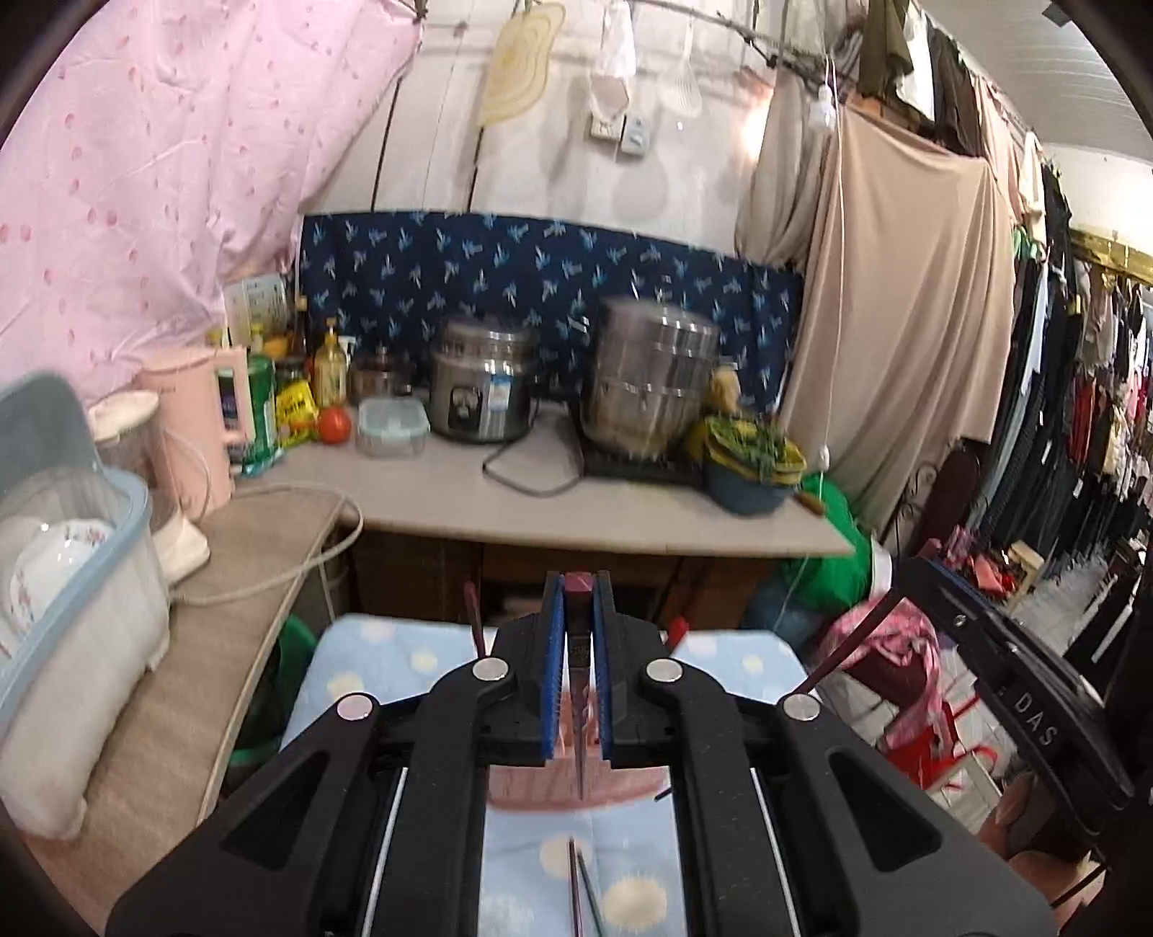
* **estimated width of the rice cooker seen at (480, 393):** 222 mm.
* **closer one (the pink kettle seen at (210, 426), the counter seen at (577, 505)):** The pink kettle.
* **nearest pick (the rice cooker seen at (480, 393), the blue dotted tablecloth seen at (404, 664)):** The blue dotted tablecloth.
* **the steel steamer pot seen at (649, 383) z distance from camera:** 860 mm.
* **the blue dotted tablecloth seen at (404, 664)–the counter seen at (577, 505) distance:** 442 mm.
